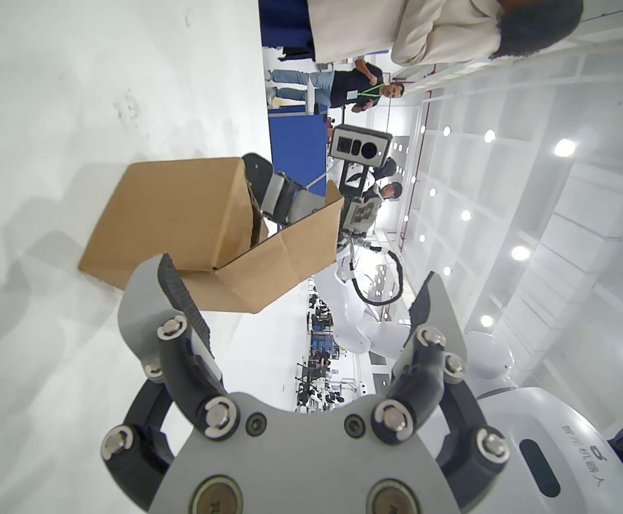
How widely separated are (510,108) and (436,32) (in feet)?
15.538

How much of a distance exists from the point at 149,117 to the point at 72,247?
114 millimetres

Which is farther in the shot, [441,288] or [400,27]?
[400,27]

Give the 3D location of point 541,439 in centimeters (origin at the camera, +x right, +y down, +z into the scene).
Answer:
(31.8, 23.4, 27.1)

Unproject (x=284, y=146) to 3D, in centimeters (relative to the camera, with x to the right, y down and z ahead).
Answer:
(-8.0, -51.2, 101.0)

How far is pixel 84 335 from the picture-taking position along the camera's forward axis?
125 millimetres

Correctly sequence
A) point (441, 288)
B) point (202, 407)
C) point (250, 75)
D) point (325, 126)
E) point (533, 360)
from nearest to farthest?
point (202, 407)
point (441, 288)
point (250, 75)
point (325, 126)
point (533, 360)

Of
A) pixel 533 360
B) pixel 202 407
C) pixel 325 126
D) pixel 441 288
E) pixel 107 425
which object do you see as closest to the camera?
pixel 202 407

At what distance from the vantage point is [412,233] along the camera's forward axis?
21.144ft

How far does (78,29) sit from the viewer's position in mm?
108

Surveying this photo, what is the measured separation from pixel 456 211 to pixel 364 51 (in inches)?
210.04

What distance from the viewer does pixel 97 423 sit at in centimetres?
13.0

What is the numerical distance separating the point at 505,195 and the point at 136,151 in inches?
210.68

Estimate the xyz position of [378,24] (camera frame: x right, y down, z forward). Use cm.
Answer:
(22.3, -70.9, 64.2)

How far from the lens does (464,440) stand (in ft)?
0.203

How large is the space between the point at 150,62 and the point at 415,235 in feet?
22.949

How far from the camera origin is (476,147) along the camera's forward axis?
439.0 centimetres

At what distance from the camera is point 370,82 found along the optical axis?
91.18 inches

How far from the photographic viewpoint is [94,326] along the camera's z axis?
0.431 feet

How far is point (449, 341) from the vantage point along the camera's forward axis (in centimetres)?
8.4

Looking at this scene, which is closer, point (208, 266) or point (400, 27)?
point (208, 266)

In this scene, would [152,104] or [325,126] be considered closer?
[152,104]

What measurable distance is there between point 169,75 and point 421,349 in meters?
0.266
